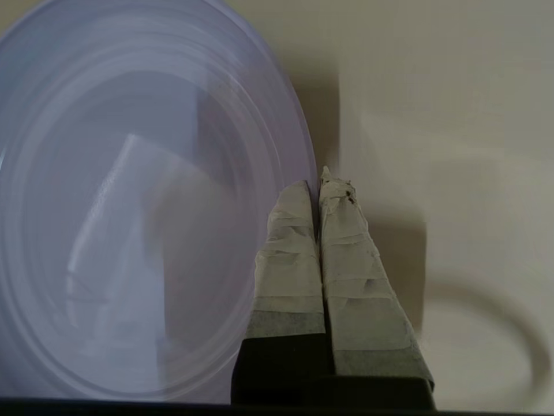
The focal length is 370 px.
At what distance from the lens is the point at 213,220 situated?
0.185m

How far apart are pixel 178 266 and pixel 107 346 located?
0.055m

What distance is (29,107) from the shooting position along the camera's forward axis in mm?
190

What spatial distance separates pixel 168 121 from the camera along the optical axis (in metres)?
0.185

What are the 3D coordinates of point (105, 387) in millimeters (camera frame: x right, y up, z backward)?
(-84, -88, -183)

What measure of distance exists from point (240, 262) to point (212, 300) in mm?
25

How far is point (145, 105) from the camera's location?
18.5 centimetres

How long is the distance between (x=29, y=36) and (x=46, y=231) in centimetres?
9.6

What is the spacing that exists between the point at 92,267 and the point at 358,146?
0.151 meters

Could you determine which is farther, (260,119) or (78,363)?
(78,363)

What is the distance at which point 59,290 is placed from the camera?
19.8 centimetres

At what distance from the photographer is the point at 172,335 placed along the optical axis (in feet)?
0.613

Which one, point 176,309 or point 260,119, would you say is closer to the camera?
point 260,119

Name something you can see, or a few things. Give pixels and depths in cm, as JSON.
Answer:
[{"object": "plate", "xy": [104, 219], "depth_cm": 20.0}]

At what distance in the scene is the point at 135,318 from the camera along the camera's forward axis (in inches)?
7.63

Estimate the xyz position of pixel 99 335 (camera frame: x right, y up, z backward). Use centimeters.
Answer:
(-9.2, -6.6, -19.4)

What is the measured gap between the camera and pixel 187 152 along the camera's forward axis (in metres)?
0.187

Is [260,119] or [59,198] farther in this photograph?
[59,198]
